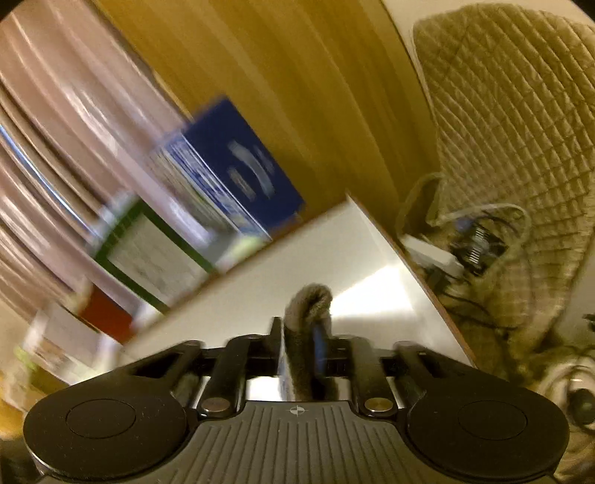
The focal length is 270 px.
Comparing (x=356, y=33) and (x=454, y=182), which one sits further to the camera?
(x=454, y=182)

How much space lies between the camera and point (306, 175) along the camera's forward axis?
59.7cm

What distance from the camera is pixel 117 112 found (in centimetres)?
98.9

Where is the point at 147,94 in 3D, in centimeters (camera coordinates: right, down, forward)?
(-69.2, -76.2, 99.3)

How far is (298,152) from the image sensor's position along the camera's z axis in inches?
22.10

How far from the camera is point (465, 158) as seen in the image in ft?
1.683

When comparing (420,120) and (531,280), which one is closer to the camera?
(531,280)

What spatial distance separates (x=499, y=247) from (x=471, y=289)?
121 millimetres

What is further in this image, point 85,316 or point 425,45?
point 85,316

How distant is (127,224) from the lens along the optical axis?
0.378 meters

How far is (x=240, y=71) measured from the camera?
17.11 inches

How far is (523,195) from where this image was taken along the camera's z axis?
398 mm

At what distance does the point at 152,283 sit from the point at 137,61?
1151mm

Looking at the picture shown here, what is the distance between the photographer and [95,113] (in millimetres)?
916

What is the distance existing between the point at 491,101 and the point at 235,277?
514 mm

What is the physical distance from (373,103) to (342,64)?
12.2cm

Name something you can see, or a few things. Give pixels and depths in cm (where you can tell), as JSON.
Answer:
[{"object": "grey cloth", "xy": [308, 309]}, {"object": "white box", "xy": [260, 275], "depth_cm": 26.8}]

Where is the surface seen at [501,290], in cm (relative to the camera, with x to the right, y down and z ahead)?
(45.9, 7.3, 49.8)
